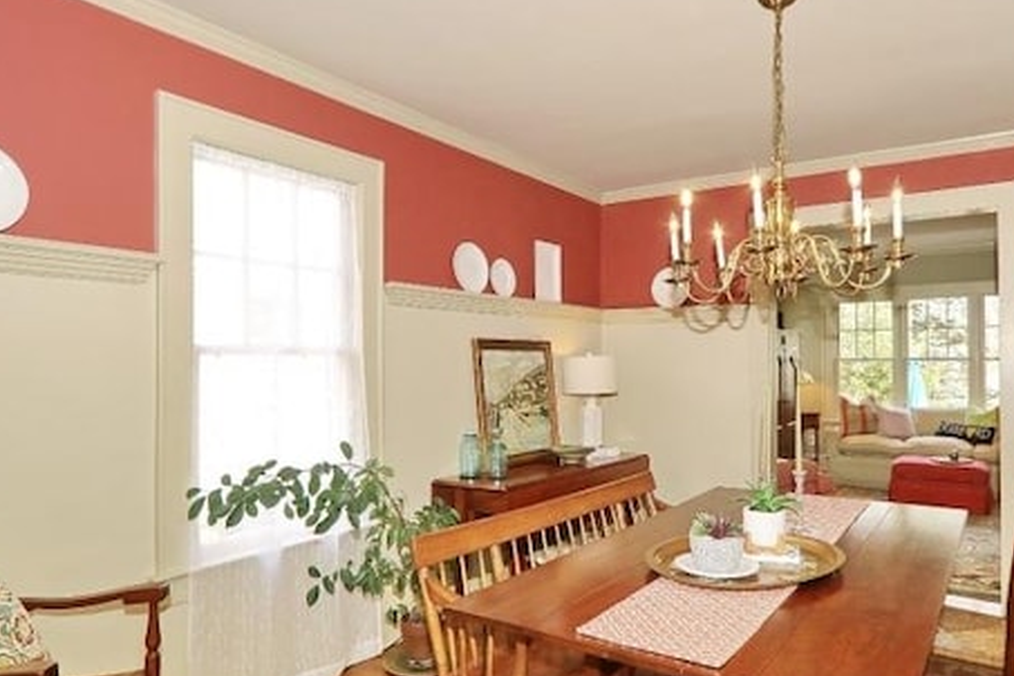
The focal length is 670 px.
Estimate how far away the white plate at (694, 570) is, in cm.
184.5
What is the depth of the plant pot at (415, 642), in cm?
296.5
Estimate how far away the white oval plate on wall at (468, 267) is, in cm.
361.7
